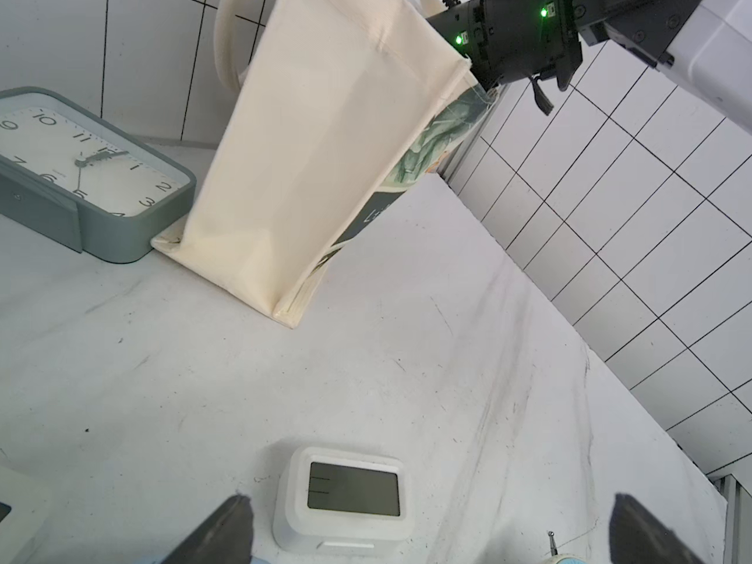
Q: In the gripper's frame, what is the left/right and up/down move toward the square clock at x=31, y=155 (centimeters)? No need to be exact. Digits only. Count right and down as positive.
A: (-28, -4)
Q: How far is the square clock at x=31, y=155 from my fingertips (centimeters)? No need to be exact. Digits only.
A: 37
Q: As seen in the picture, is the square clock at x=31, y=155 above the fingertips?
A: yes
